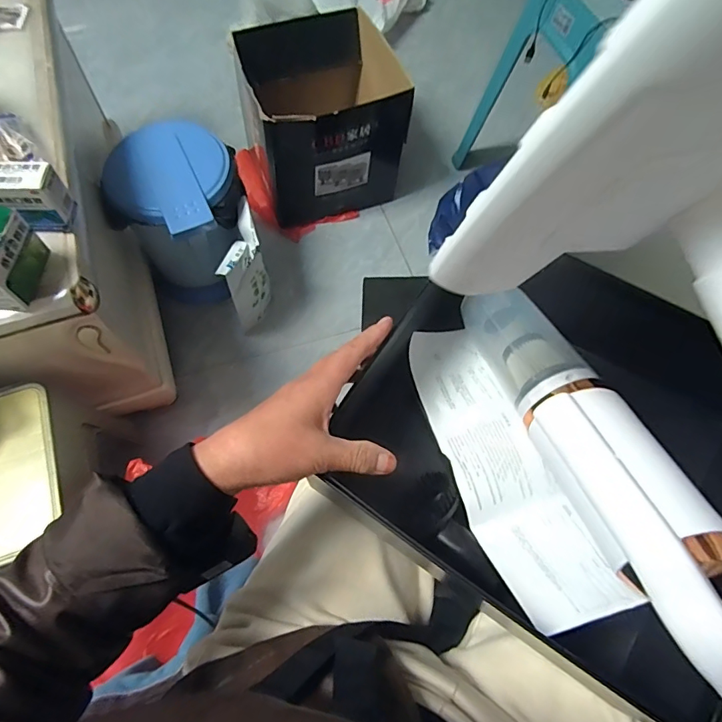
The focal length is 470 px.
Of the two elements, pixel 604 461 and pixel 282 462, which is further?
pixel 604 461

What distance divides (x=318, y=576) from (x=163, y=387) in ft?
1.867

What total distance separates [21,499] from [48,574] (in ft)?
1.318

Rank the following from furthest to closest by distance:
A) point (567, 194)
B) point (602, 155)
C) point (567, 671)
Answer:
point (567, 671)
point (567, 194)
point (602, 155)

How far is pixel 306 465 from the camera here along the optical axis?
0.317m

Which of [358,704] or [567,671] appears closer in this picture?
[358,704]

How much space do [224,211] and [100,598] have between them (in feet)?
2.408

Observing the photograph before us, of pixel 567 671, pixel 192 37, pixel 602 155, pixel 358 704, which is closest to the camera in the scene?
pixel 602 155

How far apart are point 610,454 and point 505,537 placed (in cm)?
11.1

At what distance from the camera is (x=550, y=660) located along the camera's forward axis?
1.341ft

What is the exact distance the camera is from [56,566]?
27.5cm

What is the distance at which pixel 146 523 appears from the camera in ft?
0.953

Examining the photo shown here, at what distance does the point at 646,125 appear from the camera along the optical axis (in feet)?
0.558

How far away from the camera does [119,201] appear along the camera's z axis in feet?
2.619

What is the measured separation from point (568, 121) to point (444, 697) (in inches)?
16.44

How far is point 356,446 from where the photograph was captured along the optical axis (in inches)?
13.19

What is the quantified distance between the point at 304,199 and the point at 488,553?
2.992ft

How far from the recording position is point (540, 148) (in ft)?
0.634

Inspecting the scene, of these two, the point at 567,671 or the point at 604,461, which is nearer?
the point at 604,461

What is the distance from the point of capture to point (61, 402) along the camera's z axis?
0.777m

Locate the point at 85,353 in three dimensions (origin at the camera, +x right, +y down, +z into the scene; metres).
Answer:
(-0.419, -0.010, 0.674)

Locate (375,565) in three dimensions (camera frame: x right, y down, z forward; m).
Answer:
(0.011, 0.189, 0.432)

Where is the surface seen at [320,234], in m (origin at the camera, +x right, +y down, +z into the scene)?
(-0.104, -0.305, 1.140)
